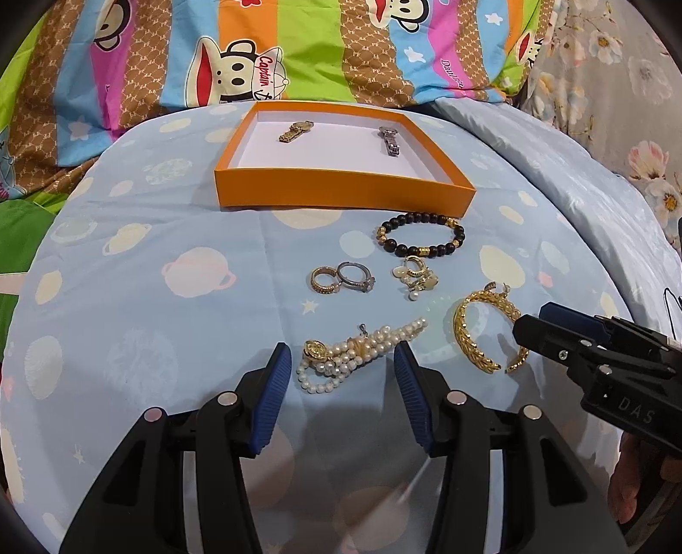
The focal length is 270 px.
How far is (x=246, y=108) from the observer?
1.109 ft

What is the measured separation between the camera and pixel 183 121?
0.30 m

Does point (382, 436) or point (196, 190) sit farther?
point (196, 190)

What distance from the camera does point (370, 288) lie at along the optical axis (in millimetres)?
158

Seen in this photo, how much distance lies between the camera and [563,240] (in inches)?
9.70

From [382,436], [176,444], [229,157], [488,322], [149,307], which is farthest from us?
[229,157]

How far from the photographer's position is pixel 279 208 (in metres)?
0.19

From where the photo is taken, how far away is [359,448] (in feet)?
0.33

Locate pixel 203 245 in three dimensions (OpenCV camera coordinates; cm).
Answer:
(-9.2, -2.1, 16.0)

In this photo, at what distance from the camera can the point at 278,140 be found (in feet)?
0.88

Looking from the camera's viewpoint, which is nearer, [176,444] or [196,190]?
[176,444]

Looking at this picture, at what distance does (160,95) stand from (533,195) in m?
0.69

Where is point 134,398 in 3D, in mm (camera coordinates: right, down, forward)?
(-104, 61, 93)

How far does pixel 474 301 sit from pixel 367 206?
0.11m

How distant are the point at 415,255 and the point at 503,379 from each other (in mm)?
101

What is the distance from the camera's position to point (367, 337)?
13.1 cm

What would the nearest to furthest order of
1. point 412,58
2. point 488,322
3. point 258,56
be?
point 488,322 → point 258,56 → point 412,58

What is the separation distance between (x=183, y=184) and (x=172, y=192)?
0.047 ft

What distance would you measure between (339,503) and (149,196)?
262 mm

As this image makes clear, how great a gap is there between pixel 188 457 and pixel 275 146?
0.28 m

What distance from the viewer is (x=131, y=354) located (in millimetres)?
107

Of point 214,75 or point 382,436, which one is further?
point 214,75

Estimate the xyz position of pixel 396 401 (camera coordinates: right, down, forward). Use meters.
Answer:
(0.027, 0.060, 0.118)
